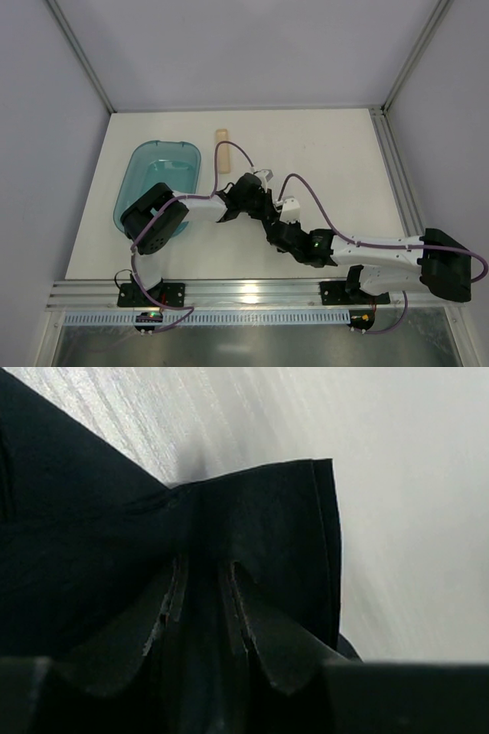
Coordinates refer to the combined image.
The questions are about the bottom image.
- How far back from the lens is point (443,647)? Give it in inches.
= 10.7
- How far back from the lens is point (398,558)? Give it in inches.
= 9.1
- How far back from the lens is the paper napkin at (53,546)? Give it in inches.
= 4.7
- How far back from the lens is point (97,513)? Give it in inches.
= 5.0
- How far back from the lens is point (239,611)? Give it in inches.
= 4.2
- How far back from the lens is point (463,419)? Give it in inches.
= 9.4
